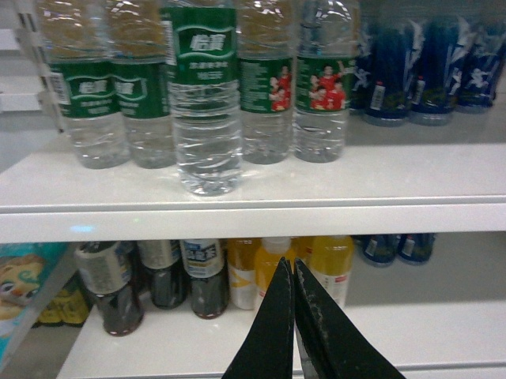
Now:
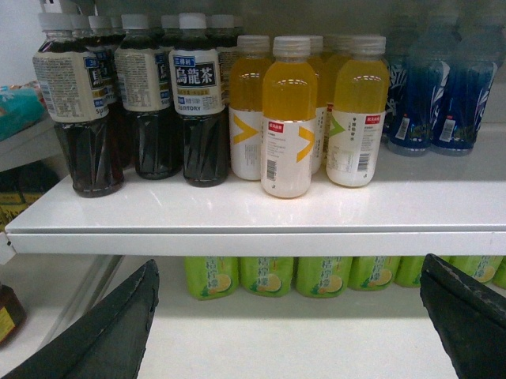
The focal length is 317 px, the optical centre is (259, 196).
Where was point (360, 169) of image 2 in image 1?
hidden
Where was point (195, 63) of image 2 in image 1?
[201, 248]
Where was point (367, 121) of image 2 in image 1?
[336, 281]
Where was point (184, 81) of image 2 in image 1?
[192, 258]
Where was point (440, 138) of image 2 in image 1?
[403, 252]
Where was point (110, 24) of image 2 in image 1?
hidden
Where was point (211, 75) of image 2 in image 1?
[213, 251]
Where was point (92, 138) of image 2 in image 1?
[120, 299]
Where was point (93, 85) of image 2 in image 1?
[121, 264]
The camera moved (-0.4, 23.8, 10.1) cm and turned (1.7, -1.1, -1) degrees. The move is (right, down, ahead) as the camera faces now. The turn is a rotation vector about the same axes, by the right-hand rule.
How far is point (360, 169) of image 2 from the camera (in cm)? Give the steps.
Match in image 1: hidden, so can't triangulate
Estimated depth: about 41.6 cm
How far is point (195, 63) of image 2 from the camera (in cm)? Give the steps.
Match in image 1: (201, 248)
Lens distortion: small
Without the rotation = (201, 248) rotated by (-1.7, 1.1, 1) degrees = (206, 257)
Parallax in y = 257 - 63 = 194 px
Pixels from centre = 257 - 196 = 61 px
Depth = (focal length * move down - pixels from centre * move ahead) / parallax = (317 * 23.8 - 61 * 10.1) / 194 = (7544.6 - 616.1) / 194 = 6928.5 / 194 = 35.7 cm
